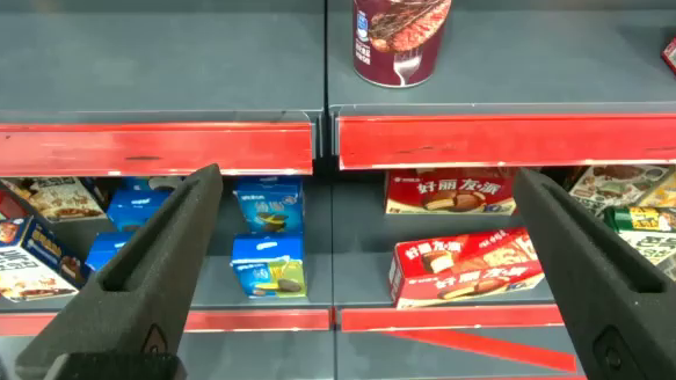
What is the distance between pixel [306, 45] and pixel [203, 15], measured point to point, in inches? 4.6
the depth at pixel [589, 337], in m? 0.085
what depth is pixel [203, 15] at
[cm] 35.6
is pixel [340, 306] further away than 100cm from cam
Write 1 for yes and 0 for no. 0
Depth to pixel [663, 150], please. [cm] 26.5
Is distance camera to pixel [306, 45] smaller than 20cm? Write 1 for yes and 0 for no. 0
